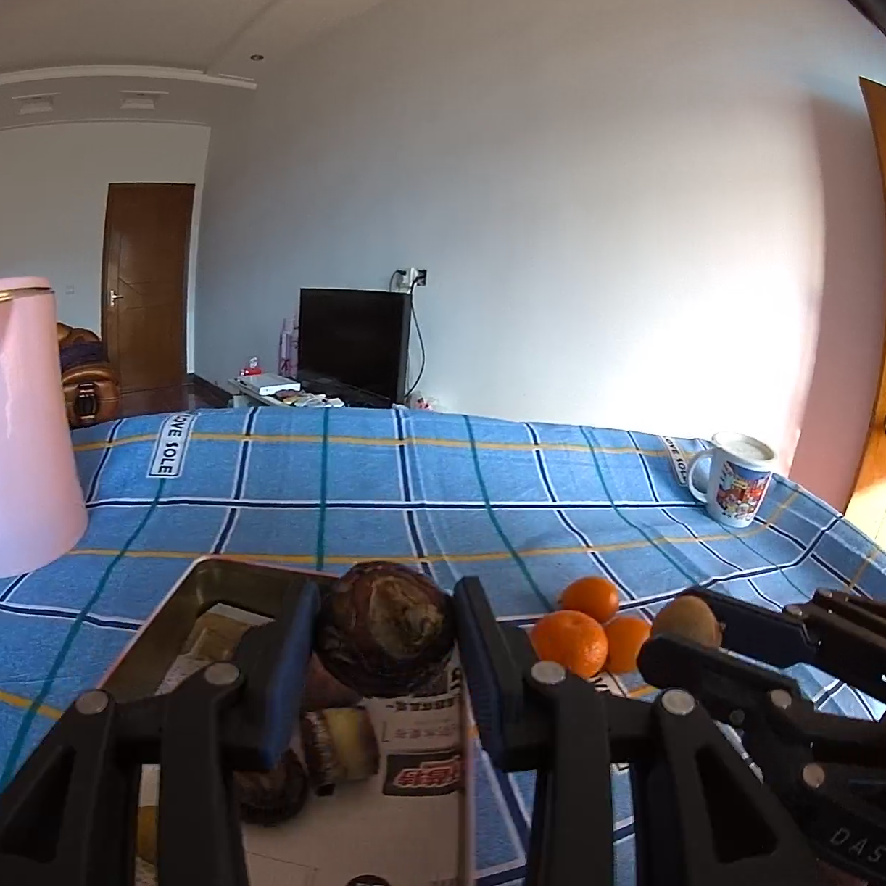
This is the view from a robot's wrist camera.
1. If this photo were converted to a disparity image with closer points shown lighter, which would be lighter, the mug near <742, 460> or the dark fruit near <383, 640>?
The dark fruit
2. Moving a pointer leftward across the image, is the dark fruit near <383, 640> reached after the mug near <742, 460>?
Yes
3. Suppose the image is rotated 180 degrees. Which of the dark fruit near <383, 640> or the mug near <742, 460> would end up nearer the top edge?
The dark fruit
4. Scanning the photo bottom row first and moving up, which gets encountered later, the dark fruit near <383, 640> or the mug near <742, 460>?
The mug
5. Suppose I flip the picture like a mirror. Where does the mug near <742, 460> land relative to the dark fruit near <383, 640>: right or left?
Left
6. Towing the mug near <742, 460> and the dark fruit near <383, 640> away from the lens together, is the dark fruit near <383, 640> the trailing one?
Yes
